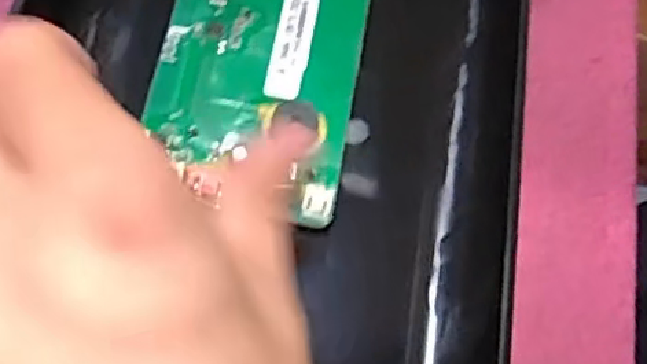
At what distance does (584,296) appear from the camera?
240 millimetres

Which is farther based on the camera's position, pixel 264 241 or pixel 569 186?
pixel 569 186

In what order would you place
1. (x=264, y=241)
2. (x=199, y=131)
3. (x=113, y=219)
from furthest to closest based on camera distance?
1. (x=199, y=131)
2. (x=264, y=241)
3. (x=113, y=219)

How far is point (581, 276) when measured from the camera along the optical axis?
242 mm

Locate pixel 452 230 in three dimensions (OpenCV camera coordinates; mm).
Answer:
(37, 14, 240)

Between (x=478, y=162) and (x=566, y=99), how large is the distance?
0.146 feet

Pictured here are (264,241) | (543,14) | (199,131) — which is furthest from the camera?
(543,14)

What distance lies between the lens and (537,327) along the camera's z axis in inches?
9.25

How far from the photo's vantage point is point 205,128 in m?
0.239

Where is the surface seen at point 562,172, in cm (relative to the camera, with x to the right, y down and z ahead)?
(7.2, -0.3, 25.5)

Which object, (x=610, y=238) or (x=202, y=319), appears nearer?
(x=202, y=319)

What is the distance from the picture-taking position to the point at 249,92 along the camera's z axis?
0.806ft

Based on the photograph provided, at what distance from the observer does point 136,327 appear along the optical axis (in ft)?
0.397

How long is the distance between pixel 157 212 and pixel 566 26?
7.64 inches

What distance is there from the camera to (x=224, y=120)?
24.1cm

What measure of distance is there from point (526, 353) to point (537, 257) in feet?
0.094

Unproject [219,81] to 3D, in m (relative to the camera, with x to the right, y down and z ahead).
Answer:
(-0.032, -0.031, 0.246)

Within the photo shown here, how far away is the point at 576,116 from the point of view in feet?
0.868

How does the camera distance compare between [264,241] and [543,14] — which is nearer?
[264,241]

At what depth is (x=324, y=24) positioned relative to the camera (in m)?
0.260

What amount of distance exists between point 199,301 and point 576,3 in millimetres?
204

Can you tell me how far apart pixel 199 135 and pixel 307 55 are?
4.4 centimetres

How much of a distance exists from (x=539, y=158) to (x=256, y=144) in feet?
0.285
